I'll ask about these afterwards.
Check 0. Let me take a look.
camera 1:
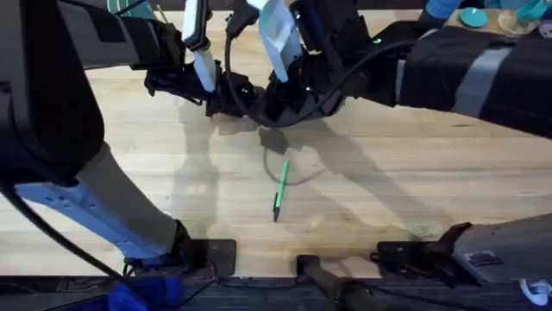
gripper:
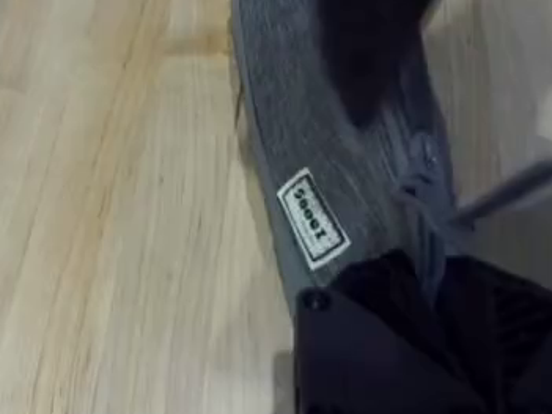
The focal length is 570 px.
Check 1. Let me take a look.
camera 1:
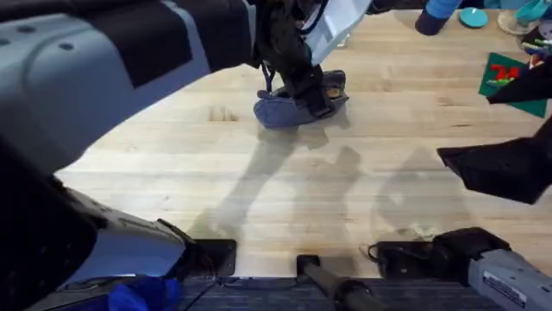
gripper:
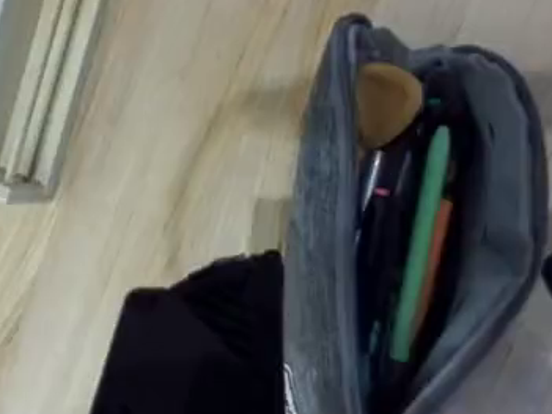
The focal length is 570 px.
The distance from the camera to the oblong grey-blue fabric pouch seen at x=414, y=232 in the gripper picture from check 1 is 10.6 in.
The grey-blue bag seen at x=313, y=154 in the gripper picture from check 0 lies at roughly 8.1 in from the camera.
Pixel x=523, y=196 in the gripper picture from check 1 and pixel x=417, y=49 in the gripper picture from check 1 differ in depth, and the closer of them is pixel x=523, y=196 in the gripper picture from check 1.
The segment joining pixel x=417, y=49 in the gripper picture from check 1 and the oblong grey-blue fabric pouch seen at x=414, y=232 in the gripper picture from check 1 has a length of 3.5 in.
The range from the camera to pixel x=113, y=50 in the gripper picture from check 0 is 12.8 in.
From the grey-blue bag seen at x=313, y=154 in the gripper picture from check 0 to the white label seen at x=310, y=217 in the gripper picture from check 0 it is 0.9 in.
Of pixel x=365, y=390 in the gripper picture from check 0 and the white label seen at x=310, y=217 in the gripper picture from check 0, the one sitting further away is the white label seen at x=310, y=217 in the gripper picture from check 0.
